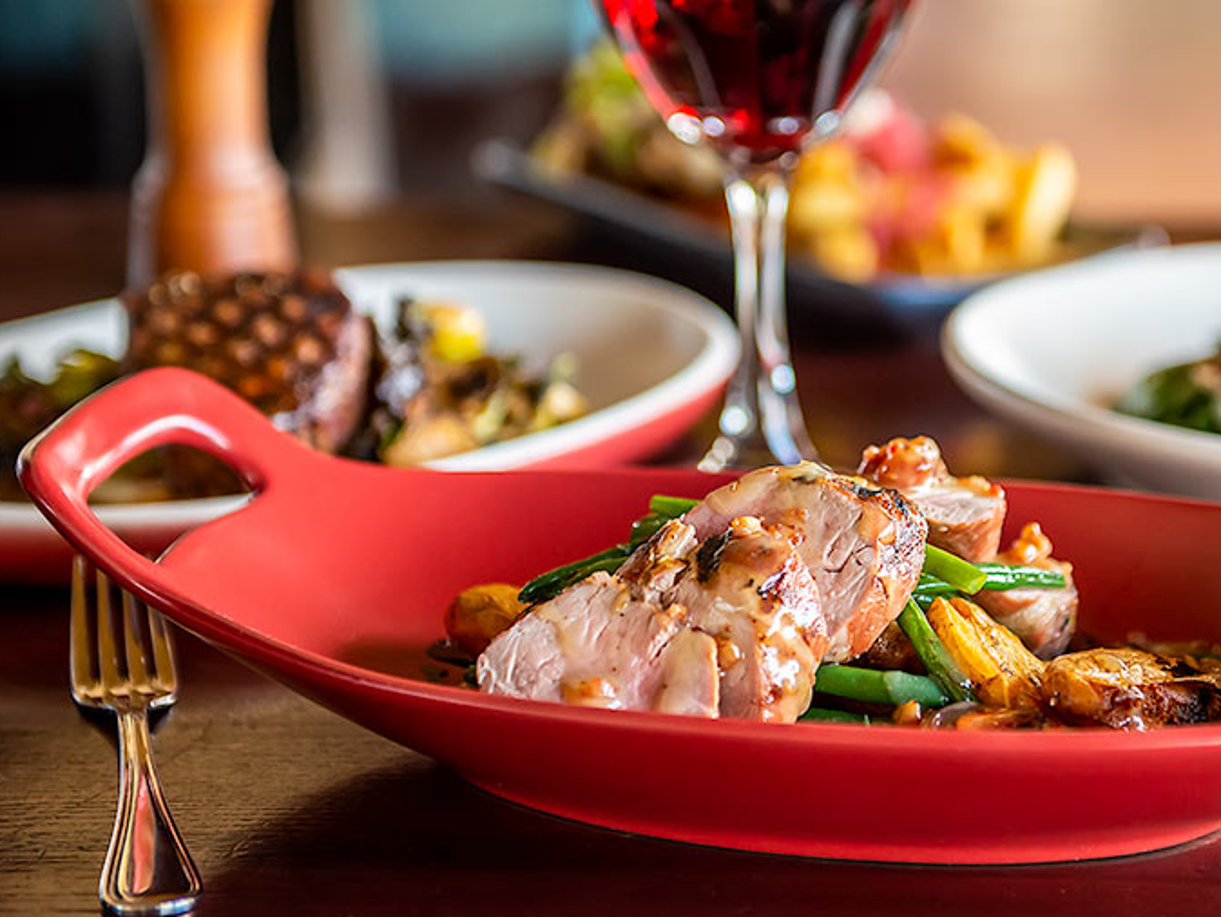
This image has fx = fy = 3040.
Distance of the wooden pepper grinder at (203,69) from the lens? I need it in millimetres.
about 1031 millimetres
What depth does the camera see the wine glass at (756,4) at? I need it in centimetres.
about 85.1 centimetres
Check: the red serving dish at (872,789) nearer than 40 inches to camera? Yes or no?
yes
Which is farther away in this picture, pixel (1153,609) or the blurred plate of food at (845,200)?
the blurred plate of food at (845,200)
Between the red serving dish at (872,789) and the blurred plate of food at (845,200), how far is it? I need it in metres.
about 0.518 metres
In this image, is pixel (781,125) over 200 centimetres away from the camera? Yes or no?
no
